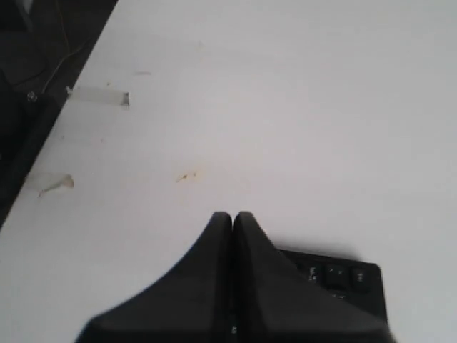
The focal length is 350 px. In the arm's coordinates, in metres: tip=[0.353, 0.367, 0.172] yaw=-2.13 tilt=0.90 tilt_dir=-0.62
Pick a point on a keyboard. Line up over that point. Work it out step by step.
Keyboard: pixel (354, 281)
Spot straight below the gripper: (205, 320)
Offset right in the image ~ 0.114 m
Offset up in the image ~ 0.027 m
Image right, in the arm's axes = (cos(yaw), sin(yaw)) = (cos(-2.13), sin(-2.13)) = (-0.531, -0.848)
Image up, in the arm's axes = (-sin(yaw), cos(yaw)) = (0.848, -0.531)
Move = offset right * image right + offset up * image up = 0.114 * (-0.531, -0.848) + 0.027 * (0.848, -0.531) = (-0.038, -0.111) m
Target = tip + move = (0.353, 0.367) + (-0.038, -0.111) = (0.315, 0.256) m
Length of the move = sqrt((-0.038)**2 + (-0.111)**2) = 0.117 m
Lined up before the move (within 0.02 m)? 0.117 >= 0.02, so no
